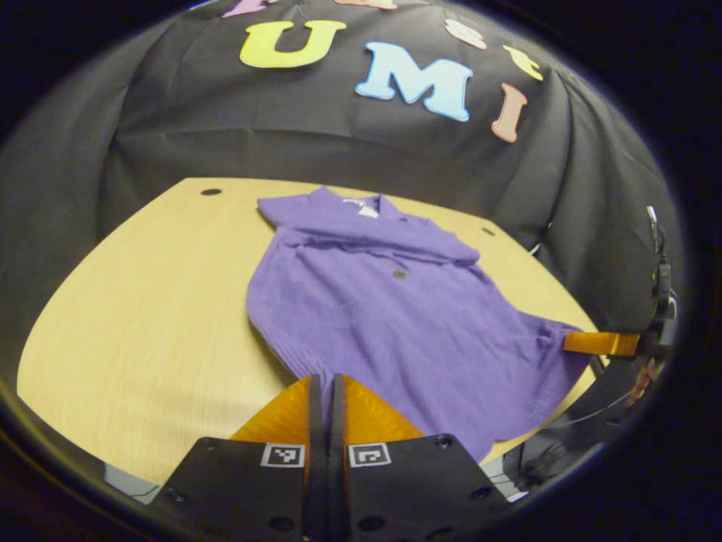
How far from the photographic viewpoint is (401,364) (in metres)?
0.245

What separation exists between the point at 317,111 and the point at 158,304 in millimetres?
736

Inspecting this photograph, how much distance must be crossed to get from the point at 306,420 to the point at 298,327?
0.177m

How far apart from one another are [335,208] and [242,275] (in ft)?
0.976

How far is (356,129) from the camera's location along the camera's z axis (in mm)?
650

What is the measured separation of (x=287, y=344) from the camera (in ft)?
0.655

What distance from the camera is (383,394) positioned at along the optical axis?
212mm

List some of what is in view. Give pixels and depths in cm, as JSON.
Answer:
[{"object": "purple ribbed cardigan", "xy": [395, 309], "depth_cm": 32.1}, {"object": "wooden table", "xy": [146, 301], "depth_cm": 22.2}]

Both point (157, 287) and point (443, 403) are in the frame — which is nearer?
point (443, 403)

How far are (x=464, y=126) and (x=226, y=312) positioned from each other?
3.092 ft

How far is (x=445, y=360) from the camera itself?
26.5cm

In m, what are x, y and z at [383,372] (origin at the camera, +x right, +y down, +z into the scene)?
(0.027, 0.120, 0.233)

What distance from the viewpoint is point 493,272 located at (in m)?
0.516

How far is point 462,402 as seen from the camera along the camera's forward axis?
215mm

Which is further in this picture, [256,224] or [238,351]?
[256,224]

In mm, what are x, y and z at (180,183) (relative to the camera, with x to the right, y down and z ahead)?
(-589, -346, 586)

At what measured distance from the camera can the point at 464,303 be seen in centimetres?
37.3

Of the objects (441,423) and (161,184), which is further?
(161,184)
